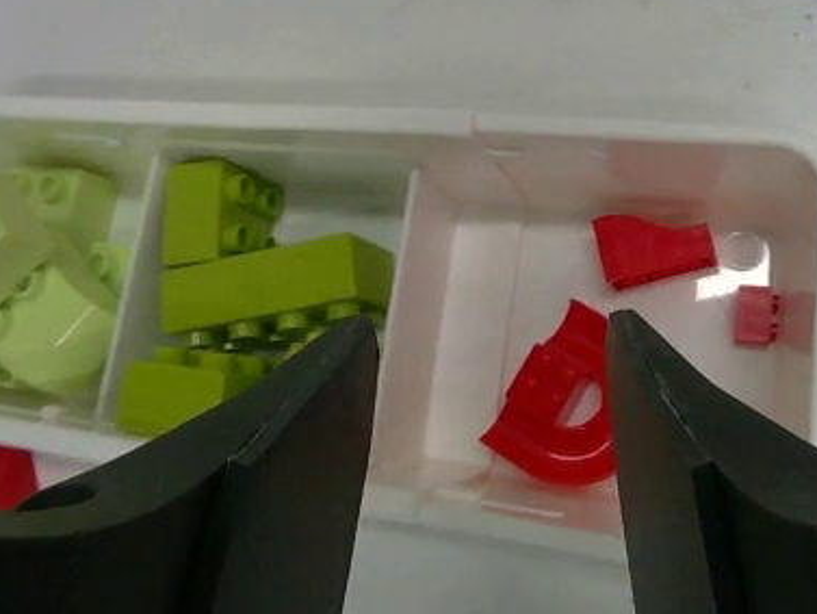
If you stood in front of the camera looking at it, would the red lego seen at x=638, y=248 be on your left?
Yes

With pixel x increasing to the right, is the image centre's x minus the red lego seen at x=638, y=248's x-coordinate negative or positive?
Negative

